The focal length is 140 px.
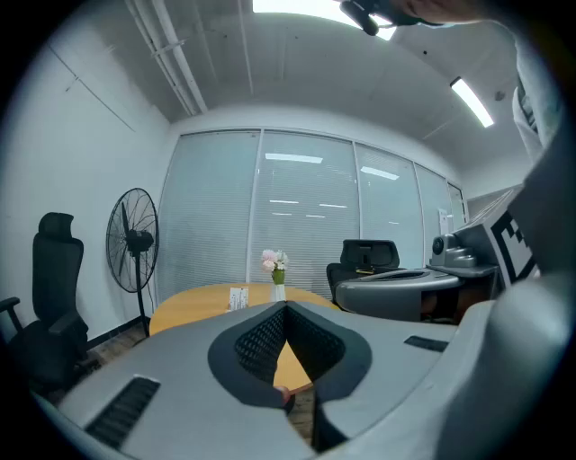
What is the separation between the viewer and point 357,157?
139.6 cm

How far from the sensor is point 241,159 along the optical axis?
4.258ft

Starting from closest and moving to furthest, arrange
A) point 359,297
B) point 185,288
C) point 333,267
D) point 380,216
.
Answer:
point 359,297 → point 333,267 → point 185,288 → point 380,216

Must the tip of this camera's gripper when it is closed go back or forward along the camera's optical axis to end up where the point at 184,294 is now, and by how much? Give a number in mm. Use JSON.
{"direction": "forward", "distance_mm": 592}

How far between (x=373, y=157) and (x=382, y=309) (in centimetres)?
194.1

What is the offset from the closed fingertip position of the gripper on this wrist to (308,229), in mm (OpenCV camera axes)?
(185, -61, 1159)

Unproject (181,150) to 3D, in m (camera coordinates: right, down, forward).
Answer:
(-1.303, -0.982, 1.267)

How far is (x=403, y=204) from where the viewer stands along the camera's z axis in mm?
1396

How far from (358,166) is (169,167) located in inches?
88.15

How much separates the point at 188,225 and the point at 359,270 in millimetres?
1510

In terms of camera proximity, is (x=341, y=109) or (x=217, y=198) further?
(x=341, y=109)

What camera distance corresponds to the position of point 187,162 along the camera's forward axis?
1258 millimetres

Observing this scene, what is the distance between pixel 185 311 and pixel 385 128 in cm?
298.1

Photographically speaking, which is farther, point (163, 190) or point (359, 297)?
point (163, 190)

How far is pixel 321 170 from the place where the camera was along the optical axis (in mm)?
1339

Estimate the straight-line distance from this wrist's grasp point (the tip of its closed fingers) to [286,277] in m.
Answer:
1.17

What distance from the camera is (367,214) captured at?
132.8 centimetres

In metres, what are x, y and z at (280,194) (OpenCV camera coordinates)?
(-0.072, -0.347, 1.283)

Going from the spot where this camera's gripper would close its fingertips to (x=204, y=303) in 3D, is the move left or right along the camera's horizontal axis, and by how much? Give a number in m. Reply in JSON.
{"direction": "left", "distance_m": 0.481}

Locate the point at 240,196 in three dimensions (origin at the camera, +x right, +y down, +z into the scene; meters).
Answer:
(-0.457, -0.332, 1.259)

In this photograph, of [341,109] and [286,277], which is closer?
[286,277]

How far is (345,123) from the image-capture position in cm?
145.0

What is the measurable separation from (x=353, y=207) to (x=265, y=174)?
38.01 inches

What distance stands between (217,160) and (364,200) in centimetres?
166.0

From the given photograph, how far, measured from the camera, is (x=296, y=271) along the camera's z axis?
4.020 feet

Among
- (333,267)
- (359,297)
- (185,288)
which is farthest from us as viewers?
(185,288)

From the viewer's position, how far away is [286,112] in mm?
1398
